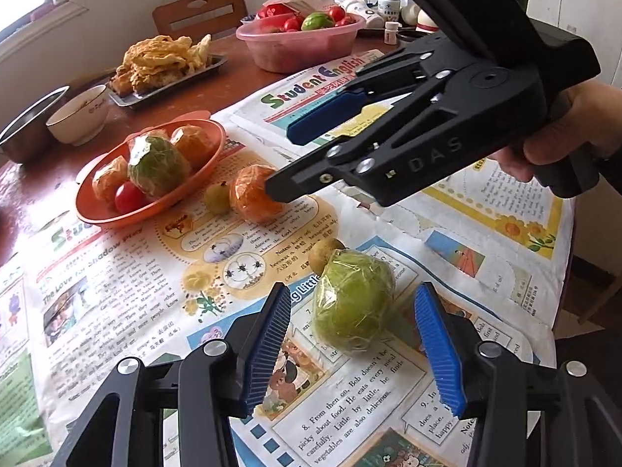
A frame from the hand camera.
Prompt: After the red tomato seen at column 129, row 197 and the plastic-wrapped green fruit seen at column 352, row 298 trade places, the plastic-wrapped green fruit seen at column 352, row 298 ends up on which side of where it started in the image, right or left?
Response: left

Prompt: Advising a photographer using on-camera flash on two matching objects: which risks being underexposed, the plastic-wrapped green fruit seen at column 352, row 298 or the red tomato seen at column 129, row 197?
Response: the red tomato

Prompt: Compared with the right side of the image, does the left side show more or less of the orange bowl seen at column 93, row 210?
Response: more

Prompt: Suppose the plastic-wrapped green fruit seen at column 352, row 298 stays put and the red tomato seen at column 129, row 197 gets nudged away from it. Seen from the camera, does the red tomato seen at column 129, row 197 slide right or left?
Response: left

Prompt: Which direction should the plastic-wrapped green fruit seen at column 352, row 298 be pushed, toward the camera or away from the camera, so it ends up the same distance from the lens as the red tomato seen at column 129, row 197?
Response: away from the camera

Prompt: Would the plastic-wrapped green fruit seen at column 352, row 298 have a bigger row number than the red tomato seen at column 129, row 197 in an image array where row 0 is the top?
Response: yes

